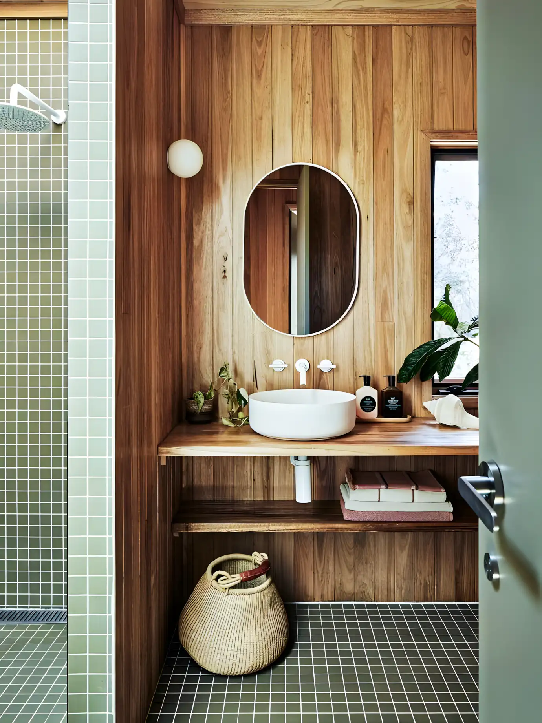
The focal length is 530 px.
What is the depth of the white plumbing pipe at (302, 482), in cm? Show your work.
Endpoints: (300, 456), (302, 503)
Real size ≈ 19.5 cm
Apparent size = √((302 - 300)² + (503 - 456)²) = 47 px
Depth = focal length · real size / apparent size = 530 · 19.5 / 47 = 219.9 cm
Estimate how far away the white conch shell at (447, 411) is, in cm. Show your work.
Endpoints: (423, 402), (478, 428)
Real size ≈ 24.7 cm
Apparent size = √((478 - 423)² + (428 - 402)²) = 61 px
Depth = focal length · real size / apparent size = 530 · 24.7 / 61 = 214.6 cm
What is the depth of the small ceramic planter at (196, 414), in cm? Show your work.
Endpoints: (185, 411), (214, 411)
Real size ≈ 12.3 cm
Apparent size = 214 - 185 = 29 px
Depth = focal length · real size / apparent size = 530 · 12.3 / 29 = 224.8 cm
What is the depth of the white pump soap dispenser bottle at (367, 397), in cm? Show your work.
Endpoints: (366, 375), (366, 419)
Real size ≈ 19.1 cm
Apparent size = 419 - 375 = 44 px
Depth = focal length · real size / apparent size = 530 · 19.1 / 44 = 230.1 cm
